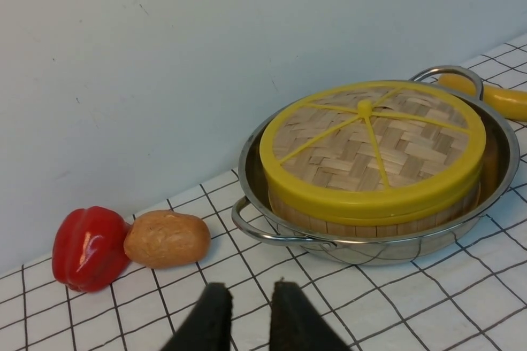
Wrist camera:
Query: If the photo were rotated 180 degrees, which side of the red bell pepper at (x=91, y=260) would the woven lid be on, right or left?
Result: left
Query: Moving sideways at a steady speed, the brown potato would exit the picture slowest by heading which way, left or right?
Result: right
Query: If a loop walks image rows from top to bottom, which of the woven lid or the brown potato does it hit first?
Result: the woven lid
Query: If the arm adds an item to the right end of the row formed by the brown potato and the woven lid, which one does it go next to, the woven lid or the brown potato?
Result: the woven lid
